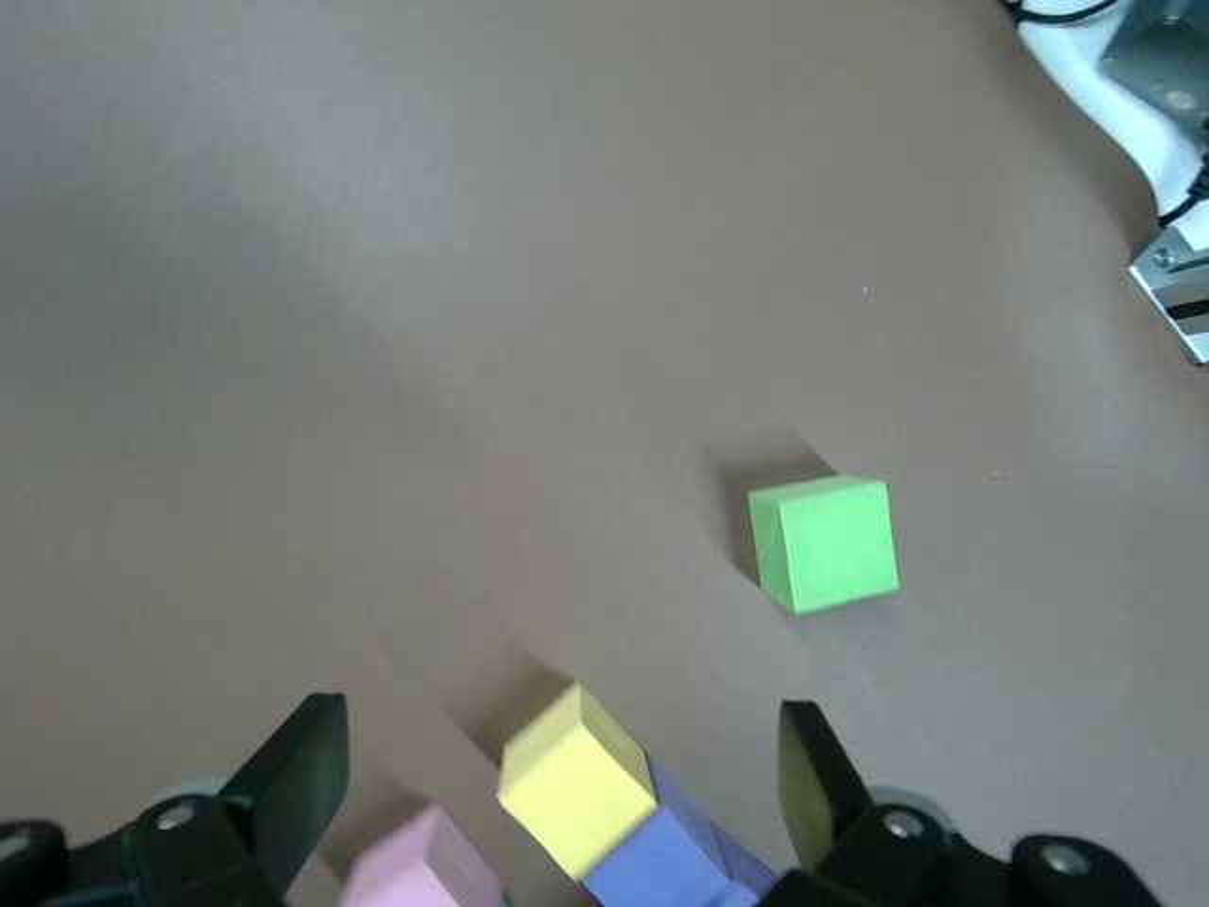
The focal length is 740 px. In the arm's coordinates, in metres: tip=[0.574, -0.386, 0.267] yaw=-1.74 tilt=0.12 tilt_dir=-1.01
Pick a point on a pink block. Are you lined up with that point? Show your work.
Pink block: at (425, 864)
Where the gripper would land: (553, 563)
Error right in the image ≈ -0.070 m
Error up in the image ≈ -0.148 m
Image right, in the arm's axes = (cos(yaw), sin(yaw)) = (cos(-1.74), sin(-1.74)) = (-0.168, -0.986)
Image up, in the arm's axes = (-sin(yaw), cos(yaw)) = (0.986, -0.168)
Move = error right × image right + error up × image up = -0.070 × (-0.168, -0.986) + (-0.148) × (0.986, -0.168) = (-0.134, 0.094) m
Goal = tip + move = (0.574, -0.386) + (-0.134, 0.094) = (0.440, -0.292) m
Distance to move = √((-0.134)² + 0.094²) = 0.164 m
Lined up (within 0.02 m)? 0.164 ≥ 0.02, so no
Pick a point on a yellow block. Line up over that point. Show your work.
Yellow block: at (577, 785)
Where the gripper would land: (553, 563)
Error right in the image ≈ 0.009 m
Error up in the image ≈ -0.106 m
Image right, in the arm's axes = (cos(yaw), sin(yaw)) = (cos(-1.74), sin(-1.74)) = (-0.168, -0.986)
Image up, in the arm's axes = (-sin(yaw), cos(yaw)) = (0.986, -0.168)
Move = error right × image right + error up × image up = 0.009 × (-0.168, -0.986) + (-0.106) × (0.986, -0.168) = (-0.106, 0.009) m
Goal = tip + move = (0.574, -0.386) + (-0.106, 0.009) = (0.468, -0.377) m
Distance to move = √((-0.106)² + 0.009²) = 0.106 m
Lined up before moving (within 0.02 m)? 0.106 ≥ 0.02, so no
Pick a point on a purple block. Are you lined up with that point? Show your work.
Purple block: at (669, 864)
Where the gripper would land: (553, 563)
Error right in the image ≈ 0.056 m
Error up in the image ≈ -0.152 m
Image right, in the arm's axes = (cos(yaw), sin(yaw)) = (cos(-1.74), sin(-1.74)) = (-0.168, -0.986)
Image up, in the arm's axes = (-sin(yaw), cos(yaw)) = (0.986, -0.168)
Move = error right × image right + error up × image up = 0.056 × (-0.168, -0.986) + (-0.152) × (0.986, -0.168) = (-0.159, -0.030) m
Goal = tip + move = (0.574, -0.386) + (-0.159, -0.030) = (0.415, -0.416) m
Distance to move = √((-0.159)² + (-0.030)²) = 0.162 m
Lined up (within 0.02 m)? 0.162 ≥ 0.02, so no
